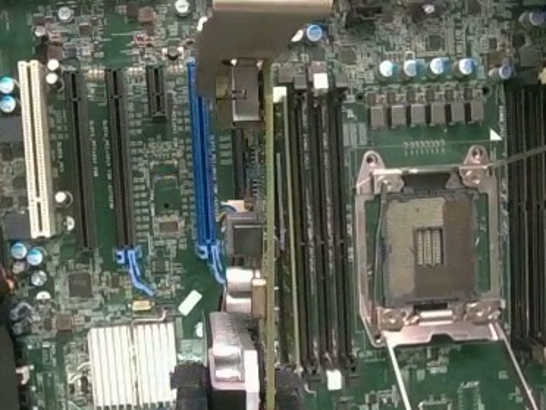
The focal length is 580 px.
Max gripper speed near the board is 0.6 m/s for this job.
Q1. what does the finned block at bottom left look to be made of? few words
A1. Silvery metal

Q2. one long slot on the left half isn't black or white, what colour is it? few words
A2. Blue

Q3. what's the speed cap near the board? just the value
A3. 0.6 m/s

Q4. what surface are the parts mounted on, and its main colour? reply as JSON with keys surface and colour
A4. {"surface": "circuit board", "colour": "green"}

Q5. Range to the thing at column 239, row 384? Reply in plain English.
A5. The range from the camera to the thing at column 239, row 384 is 13.1 centimeters.

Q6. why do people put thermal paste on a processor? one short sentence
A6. It fills tiny air gaps so heat passes better from the chip to its cooler.

